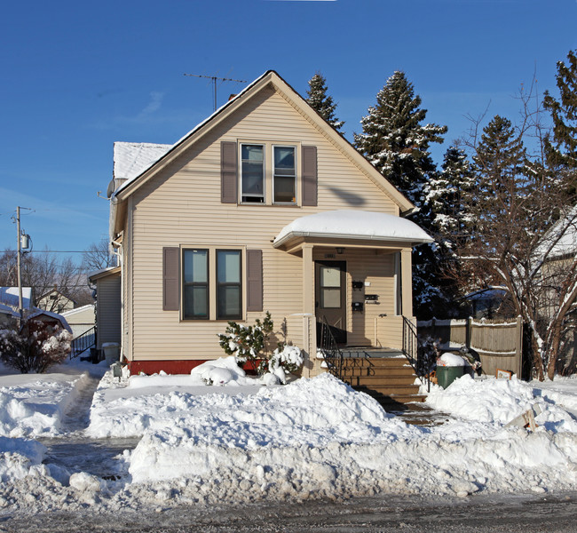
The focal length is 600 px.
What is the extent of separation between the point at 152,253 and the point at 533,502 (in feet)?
33.5

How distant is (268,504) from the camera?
6129 mm

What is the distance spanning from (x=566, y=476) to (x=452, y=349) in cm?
958

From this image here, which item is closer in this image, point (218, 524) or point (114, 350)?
point (218, 524)

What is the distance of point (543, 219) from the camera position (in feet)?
53.3

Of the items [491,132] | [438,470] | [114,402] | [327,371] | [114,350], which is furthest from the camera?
[491,132]

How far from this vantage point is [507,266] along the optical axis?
15.7 metres

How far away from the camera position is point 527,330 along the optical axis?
1545cm

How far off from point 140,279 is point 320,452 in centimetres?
818

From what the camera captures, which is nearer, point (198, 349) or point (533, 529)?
point (533, 529)

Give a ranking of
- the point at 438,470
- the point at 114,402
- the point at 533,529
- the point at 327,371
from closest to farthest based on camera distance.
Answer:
1. the point at 533,529
2. the point at 438,470
3. the point at 114,402
4. the point at 327,371

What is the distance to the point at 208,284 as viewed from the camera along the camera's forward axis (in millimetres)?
14531

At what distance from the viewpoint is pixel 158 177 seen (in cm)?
1444

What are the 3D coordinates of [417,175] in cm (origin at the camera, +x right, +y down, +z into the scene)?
(523, -368, 2439)

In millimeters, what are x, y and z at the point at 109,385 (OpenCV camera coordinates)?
(-4114, 2725, 13859)

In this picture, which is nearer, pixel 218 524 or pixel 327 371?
pixel 218 524

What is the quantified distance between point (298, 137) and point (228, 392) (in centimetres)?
685

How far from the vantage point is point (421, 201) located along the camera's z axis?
24.0m

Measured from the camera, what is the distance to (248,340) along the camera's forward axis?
45.8ft

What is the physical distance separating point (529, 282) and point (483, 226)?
2181mm

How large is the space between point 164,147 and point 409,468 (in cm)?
1624

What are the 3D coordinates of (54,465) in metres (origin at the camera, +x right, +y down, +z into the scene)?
(-2.62, 2.23, 6.76)

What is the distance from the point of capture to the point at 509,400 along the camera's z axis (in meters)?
10.8
